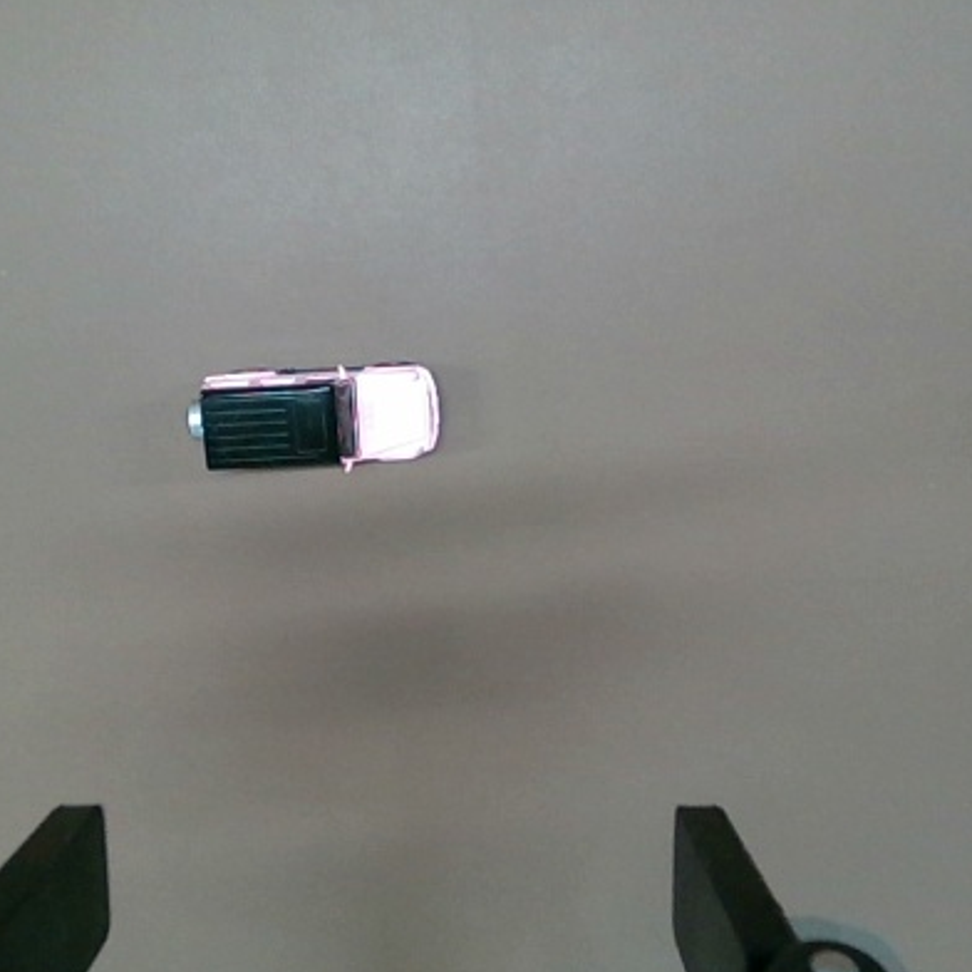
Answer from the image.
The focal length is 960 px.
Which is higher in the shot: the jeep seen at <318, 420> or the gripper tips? the jeep seen at <318, 420>
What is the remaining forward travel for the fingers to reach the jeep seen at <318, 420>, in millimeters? 336 millimeters
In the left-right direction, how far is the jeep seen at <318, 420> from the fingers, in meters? left: 0.060 meters
